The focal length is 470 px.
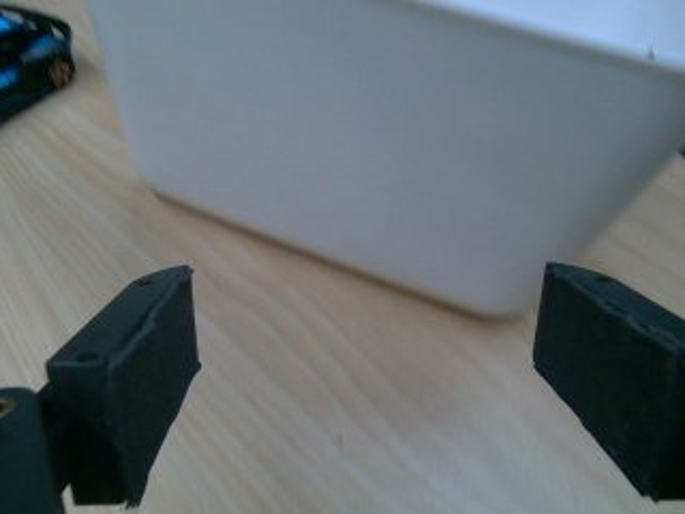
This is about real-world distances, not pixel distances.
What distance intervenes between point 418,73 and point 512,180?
0.056 metres

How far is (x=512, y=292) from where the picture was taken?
0.751ft

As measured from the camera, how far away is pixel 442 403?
21.9cm

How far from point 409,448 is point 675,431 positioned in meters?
0.151

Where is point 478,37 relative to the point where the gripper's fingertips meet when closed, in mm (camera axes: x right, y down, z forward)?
(39, -77, 37)

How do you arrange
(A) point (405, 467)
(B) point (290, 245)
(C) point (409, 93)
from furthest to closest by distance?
(B) point (290, 245)
(A) point (405, 467)
(C) point (409, 93)

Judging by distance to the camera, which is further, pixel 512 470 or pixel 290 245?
pixel 290 245

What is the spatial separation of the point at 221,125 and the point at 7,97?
0.179 m

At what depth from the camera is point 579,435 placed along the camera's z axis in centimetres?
22.1

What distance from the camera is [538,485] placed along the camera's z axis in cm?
20.3

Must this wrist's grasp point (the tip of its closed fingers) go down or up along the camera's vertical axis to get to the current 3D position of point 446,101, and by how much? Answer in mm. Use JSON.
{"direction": "up", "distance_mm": 62}

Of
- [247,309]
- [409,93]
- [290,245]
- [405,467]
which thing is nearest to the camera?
[409,93]

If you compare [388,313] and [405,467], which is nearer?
[405,467]

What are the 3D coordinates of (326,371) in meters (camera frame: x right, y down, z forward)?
(-0.008, 0.054, 0.220)

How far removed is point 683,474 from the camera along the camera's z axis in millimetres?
67

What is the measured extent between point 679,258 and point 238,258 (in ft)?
0.935

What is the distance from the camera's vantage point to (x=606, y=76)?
0.147m

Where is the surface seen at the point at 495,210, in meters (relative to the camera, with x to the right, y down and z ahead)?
(0.063, -0.019, 0.196)

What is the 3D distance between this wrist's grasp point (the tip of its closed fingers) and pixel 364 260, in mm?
131

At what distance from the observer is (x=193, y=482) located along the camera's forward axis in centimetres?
18.0

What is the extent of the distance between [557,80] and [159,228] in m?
0.205

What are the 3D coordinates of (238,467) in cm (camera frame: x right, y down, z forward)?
(-4.2, 8.5, 18.6)

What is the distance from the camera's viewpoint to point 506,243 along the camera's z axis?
0.206m

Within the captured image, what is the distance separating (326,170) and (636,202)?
0.849ft

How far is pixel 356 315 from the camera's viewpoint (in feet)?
0.793

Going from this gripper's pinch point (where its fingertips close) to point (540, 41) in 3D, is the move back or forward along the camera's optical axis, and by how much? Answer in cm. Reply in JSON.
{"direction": "forward", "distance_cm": 3.3}
